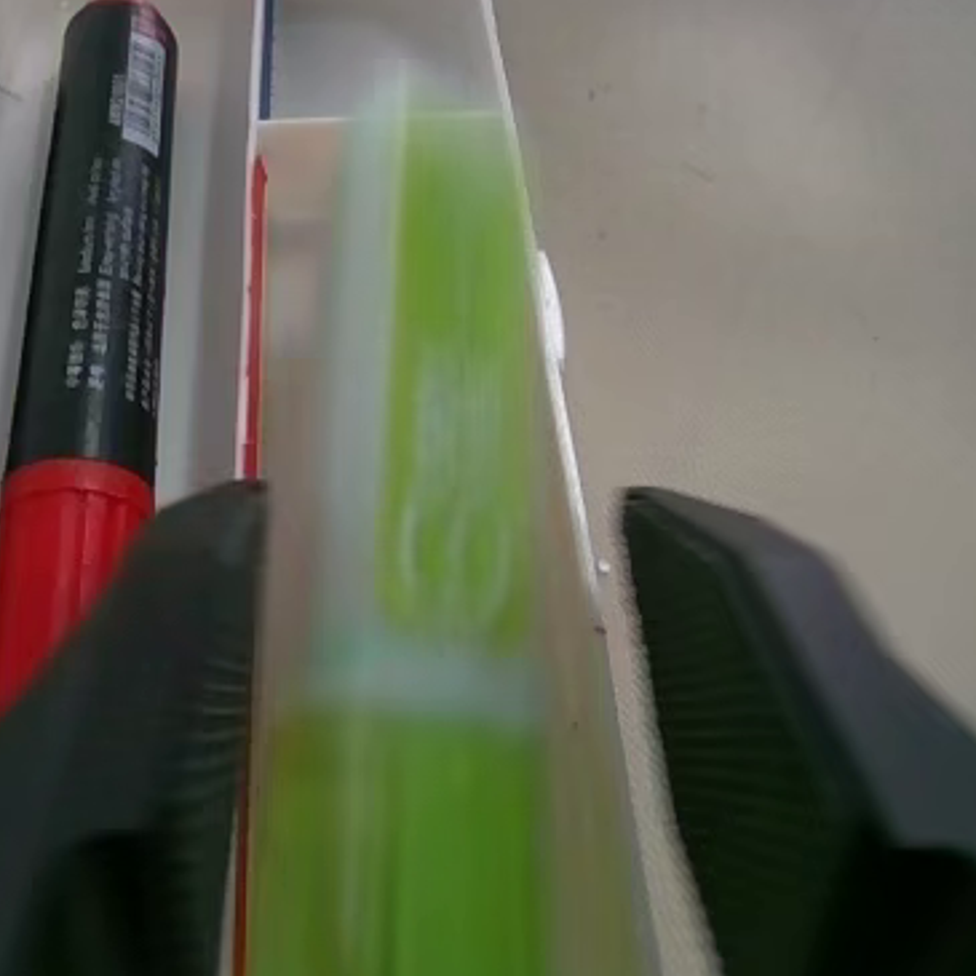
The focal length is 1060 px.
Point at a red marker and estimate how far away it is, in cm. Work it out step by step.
Location: (86, 338)
Edge pixels: (22, 355), (157, 374)
Apparent size = √((157 − 22)² + (374 − 355)²) = 136 px
Real size ≈ 1.7 cm
Distance = focal length × real size ÷ apparent size = 1060 × 1.7 ÷ 136 = 13.2 cm
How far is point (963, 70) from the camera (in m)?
0.186
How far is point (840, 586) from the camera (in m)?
0.081
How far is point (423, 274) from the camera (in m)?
0.134
